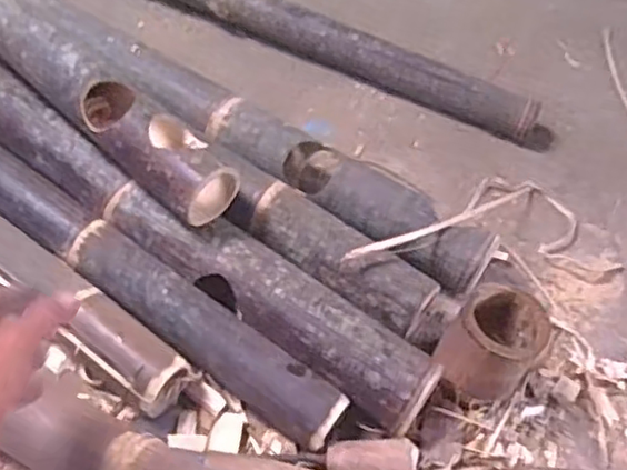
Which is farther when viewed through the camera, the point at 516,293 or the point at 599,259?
the point at 599,259

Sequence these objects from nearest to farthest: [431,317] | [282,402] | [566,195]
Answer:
[282,402]
[431,317]
[566,195]

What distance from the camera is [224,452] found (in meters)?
0.70

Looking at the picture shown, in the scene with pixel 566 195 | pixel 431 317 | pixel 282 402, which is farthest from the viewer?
pixel 566 195

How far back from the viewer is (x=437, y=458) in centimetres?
72.1

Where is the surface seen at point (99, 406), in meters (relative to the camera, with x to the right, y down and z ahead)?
(-0.219, 0.174, 0.726)

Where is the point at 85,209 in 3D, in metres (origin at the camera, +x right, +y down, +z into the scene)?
(-0.263, -0.029, 0.810)

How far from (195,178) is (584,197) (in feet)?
1.80

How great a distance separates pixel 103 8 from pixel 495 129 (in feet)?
2.06

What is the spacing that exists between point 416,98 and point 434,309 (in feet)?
1.17

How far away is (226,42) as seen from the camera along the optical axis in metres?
1.10

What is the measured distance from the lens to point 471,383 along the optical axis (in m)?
0.71

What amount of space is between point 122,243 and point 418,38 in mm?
638

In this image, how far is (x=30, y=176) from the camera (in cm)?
82.5

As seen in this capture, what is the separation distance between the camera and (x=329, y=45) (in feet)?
3.43

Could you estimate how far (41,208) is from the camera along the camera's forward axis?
2.569ft

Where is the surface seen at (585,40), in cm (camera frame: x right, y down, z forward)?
(45.1, -32.5, 120.9)

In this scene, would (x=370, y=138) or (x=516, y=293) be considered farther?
(x=370, y=138)

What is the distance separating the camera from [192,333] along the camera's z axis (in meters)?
0.72

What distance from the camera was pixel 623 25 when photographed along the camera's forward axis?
4.048ft

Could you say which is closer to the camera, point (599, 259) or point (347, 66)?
point (599, 259)

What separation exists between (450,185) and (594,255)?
19.7 centimetres

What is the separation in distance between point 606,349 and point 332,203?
1.157ft
